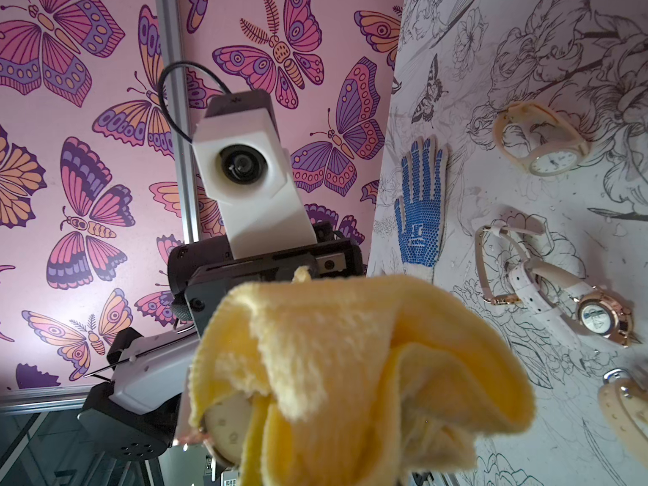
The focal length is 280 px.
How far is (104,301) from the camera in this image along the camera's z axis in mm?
680

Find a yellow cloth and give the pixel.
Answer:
[349,362]

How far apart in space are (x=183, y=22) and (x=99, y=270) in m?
0.51

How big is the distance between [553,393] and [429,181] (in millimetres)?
253

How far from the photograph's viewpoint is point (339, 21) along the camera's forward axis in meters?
0.53

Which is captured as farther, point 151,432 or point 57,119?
point 57,119

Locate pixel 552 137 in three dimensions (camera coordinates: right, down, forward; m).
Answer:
(0.183, -0.079, 0.222)

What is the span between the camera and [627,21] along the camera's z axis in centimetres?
17.2

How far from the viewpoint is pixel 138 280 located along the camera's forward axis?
2.200ft

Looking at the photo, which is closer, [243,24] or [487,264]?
[487,264]

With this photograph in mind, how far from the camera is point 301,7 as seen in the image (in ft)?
1.68

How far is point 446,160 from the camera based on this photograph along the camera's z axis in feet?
1.15

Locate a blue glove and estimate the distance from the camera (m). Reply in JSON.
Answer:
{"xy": [418, 216], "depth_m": 0.413}

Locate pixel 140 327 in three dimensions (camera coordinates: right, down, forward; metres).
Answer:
(-0.453, 0.194, 0.720)

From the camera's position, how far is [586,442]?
20.3 cm

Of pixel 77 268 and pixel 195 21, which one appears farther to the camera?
pixel 77 268

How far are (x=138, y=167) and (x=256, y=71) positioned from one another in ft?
0.97

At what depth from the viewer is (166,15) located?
1.520 ft

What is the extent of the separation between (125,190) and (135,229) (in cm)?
8.1
